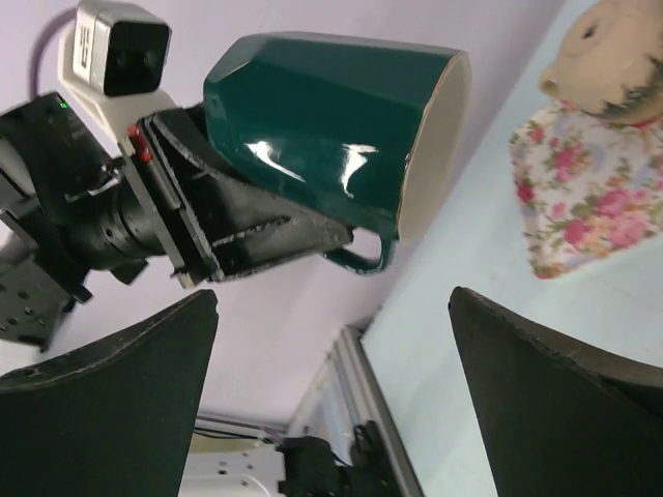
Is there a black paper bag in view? No
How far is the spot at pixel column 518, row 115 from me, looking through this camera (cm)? 52.7 centimeters
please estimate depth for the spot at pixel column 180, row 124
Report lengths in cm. 21.6 centimeters
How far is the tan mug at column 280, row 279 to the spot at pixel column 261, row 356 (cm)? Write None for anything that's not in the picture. None
